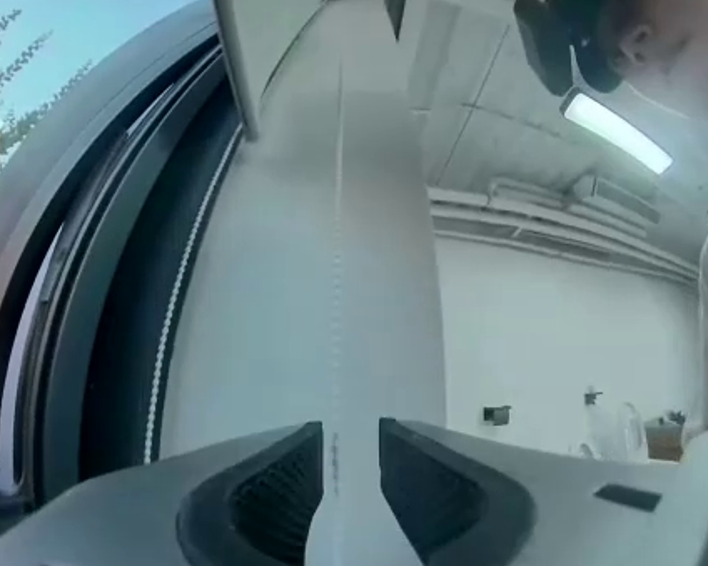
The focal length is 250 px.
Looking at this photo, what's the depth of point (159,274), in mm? Approx. 172mm.
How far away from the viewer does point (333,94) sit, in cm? Approx. 32.4cm.
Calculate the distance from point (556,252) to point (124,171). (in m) Approx. 2.884m.
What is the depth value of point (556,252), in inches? Approx. 81.7in.
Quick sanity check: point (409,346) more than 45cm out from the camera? No.
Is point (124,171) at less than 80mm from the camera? No.
